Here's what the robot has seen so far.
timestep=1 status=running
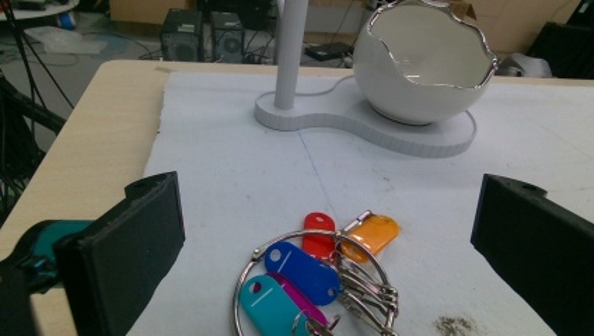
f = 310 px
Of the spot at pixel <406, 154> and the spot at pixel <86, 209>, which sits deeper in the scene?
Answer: The spot at pixel <406, 154>
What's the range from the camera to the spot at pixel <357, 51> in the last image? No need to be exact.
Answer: 31 centimetres
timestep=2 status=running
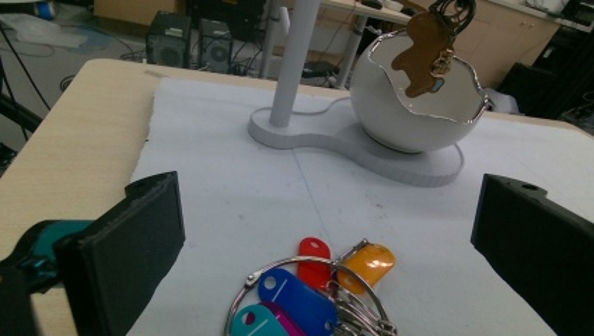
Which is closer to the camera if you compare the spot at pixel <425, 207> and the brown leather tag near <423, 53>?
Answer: The brown leather tag near <423, 53>
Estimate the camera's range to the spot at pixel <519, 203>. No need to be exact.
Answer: 8 centimetres
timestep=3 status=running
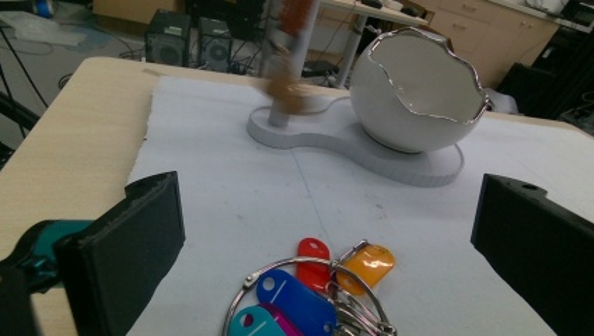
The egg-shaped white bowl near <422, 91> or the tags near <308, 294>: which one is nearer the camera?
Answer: The tags
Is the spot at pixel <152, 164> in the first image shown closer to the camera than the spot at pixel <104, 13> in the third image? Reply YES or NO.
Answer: YES
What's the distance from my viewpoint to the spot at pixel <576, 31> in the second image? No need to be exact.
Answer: 275 centimetres
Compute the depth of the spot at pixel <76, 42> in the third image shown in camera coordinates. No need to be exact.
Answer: 180 centimetres
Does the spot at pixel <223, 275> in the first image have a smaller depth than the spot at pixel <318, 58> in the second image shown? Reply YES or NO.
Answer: YES
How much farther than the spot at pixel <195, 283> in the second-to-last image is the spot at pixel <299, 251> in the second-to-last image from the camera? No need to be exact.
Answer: 3 centimetres
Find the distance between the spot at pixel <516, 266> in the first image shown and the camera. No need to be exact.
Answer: 8 centimetres
